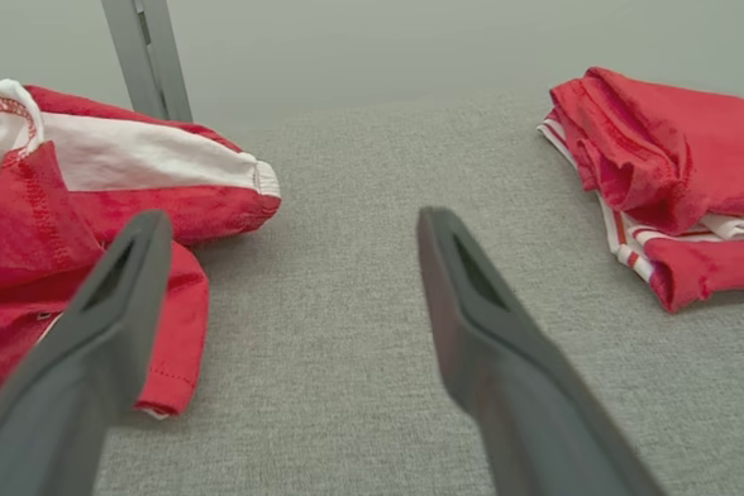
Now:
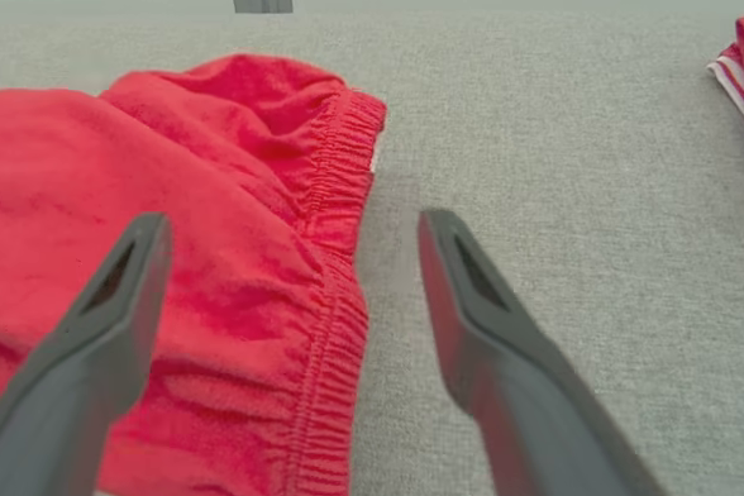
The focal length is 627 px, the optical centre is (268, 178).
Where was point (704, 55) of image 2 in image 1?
[534, 120]
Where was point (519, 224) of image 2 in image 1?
[412, 269]
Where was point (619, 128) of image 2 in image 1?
[477, 184]
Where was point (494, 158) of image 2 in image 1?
[384, 221]
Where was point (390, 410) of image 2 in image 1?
[332, 431]
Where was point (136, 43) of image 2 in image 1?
hidden
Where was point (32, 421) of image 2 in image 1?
on the gripper
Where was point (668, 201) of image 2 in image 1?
[522, 234]
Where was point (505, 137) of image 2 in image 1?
[390, 203]
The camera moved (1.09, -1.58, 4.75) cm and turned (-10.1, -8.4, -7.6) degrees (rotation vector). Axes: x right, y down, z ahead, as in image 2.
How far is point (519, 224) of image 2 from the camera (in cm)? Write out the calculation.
In image 1: (412, 269)
Lens distortion: small
Without the rotation = (412, 269) rotated by (10.1, 8.4, 7.6) degrees = (504, 185)
Shift in y = 185 − 224 = -39 px
Pixels from centre = 185 − 178 = 7 px
Depth = (focal length × move down − pixels from centre × move ahead) ÷ shift = (627 × (-1.58) − 7 × 4.75) ÷ (-39) = (-990.66 − 33.25) ÷ (-39) = -1023.91 ÷ (-39) = 26.3 cm
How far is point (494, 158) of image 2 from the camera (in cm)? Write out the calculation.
In image 1: (384, 221)
Lens distortion: small
Without the rotation = (384, 221) rotated by (10.1, 8.4, 7.6) degrees = (483, 132)
Shift in y = 132 − 158 = -26 px
Pixels from centre = 132 − 178 = -46 px
Depth = (focal length × move down − pixels from centre × move ahead) ÷ shift = (627 × (-1.58) − (-46) × 4.75) ÷ (-26) = (-990.66 − (-218.5)) ÷ (-26) = -772.16 ÷ (-26) = 29.7 cm
